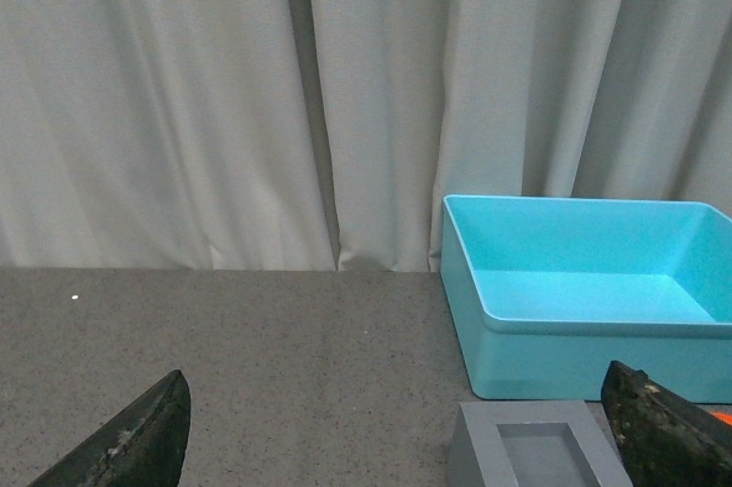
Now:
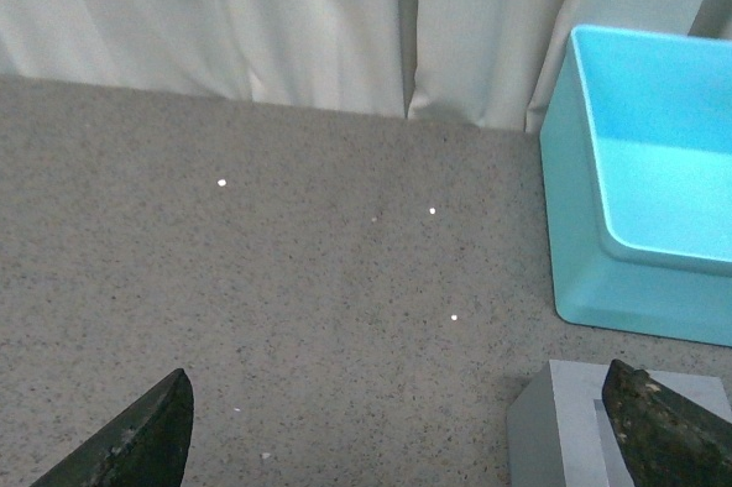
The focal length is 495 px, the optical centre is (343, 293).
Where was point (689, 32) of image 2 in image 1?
[521, 194]
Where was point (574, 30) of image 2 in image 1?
[445, 197]
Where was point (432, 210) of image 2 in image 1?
[365, 332]
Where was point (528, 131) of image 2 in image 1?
[432, 271]
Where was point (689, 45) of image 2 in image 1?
[524, 201]
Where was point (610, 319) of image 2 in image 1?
[513, 389]
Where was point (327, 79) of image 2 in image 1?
[272, 247]
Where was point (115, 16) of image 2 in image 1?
[105, 214]
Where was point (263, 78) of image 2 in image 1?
[222, 251]
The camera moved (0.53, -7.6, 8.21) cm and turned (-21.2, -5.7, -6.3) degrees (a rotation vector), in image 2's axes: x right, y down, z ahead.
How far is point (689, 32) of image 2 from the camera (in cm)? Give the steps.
Match in image 1: (521, 194)
Lens distortion: small
Corrected for the turn = (521, 194) rotated by (21.2, 5.7, 6.3) degrees = (637, -3)
Shift in x = 637 - 689 = -52 px
Pixels from centre = 637 - 343 = 294 px
Depth = (focal length × move right - pixels from centre × move ahead) / shift = (495 × 0.53 - 294 × 8.21) / (-52) = (262.35 - 2413.74) / (-52) = -2151.39 / (-52) = 41.4 cm
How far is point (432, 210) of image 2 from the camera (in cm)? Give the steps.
Match in image 1: (365, 332)
Lens distortion: small
Corrected for the turn = (365, 332) rotated by (21.2, 5.7, 6.3) degrees = (423, 149)
Shift in y = 149 - 210 = -61 px
Pixels from centre = 149 - 293 = -144 px
Depth = (focal length × move down - pixels from centre × move ahead) / shift = (495 × (-7.6) - (-144) × 8.21) / (-61) = (-3762 - (-1182.24)) / (-61) = -2579.76 / (-61) = 42.3 cm
